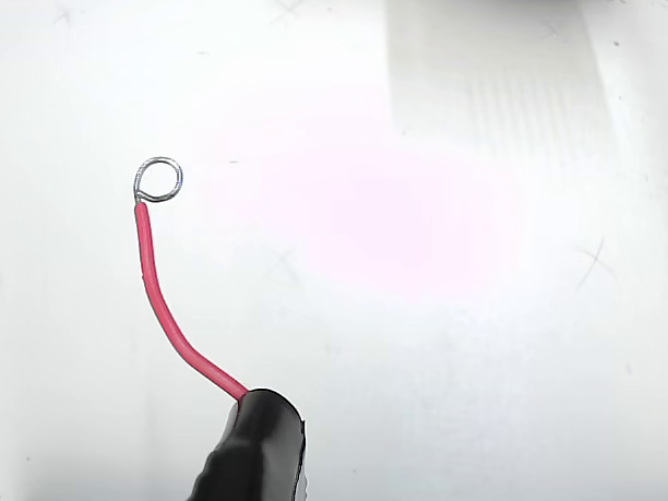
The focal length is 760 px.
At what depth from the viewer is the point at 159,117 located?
7.36 inches

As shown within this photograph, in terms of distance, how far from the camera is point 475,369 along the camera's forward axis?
0.162 meters

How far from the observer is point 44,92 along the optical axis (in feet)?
0.626

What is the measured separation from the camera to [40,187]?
17.8 centimetres

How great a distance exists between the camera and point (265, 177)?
180 millimetres

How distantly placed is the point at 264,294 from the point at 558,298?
6.7 cm

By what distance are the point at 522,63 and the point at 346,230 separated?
71 mm

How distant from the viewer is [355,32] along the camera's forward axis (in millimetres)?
199

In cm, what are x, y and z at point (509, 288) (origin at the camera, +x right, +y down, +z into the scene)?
(4.0, 0.9, 16.9)

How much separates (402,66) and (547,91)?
0.131ft

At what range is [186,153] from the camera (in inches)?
7.19

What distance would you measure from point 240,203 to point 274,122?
2.4 centimetres

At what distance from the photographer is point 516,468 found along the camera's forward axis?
0.500ft

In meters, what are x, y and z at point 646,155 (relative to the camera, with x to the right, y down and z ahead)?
(0.084, -0.026, 0.185)

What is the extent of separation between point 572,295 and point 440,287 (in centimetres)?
3.2

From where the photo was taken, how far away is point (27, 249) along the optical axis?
6.74 inches

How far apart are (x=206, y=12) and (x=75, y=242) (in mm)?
77

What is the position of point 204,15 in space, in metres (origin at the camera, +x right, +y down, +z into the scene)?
(-0.037, -0.067, 0.201)
